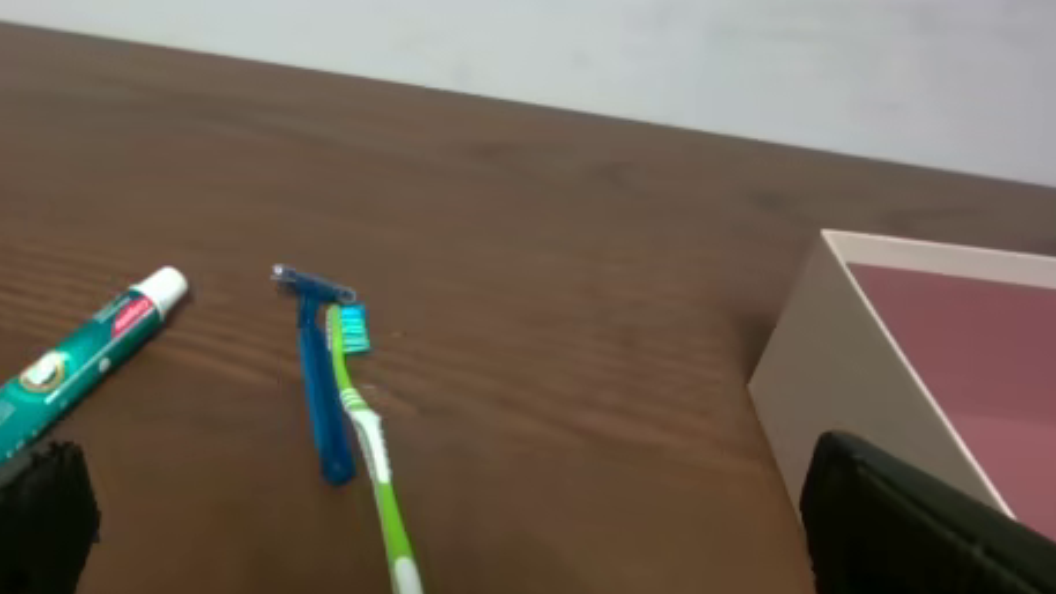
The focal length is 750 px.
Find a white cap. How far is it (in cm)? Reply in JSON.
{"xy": [165, 285], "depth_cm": 34.6}
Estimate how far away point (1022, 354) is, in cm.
33.3
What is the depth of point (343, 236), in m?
0.43
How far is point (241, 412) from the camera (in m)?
0.32
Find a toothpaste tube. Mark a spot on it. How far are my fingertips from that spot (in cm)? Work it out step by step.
Where the fingertips would meet: pixel (423, 475), depth ≈ 9.5 cm
Toothpaste tube: pixel (12, 417), depth ≈ 28.2 cm
Ahead = object depth - fingertip depth = 28.2 - 9.5 = 18.7 cm
Right of the fingertips ≈ -15.7 cm
Down from the fingertips ≈ 4.5 cm
Straight-line distance = √(ahead² + right² + down²) = √(18.7² + (-15.7)² + 4.5²) = 24.8 cm
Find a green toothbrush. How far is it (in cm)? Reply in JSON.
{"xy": [345, 315], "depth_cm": 35.9}
